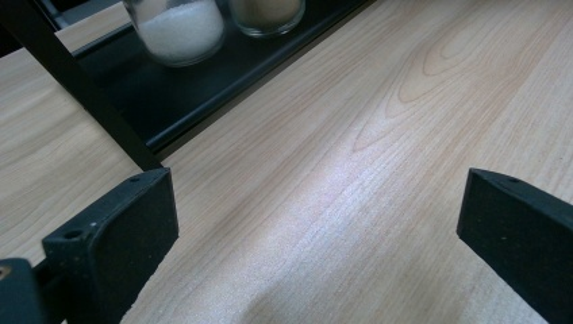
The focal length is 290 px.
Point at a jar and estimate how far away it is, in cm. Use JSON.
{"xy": [180, 24], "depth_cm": 20.1}
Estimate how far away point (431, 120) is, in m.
0.16
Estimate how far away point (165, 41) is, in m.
0.21
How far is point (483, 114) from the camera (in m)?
0.15
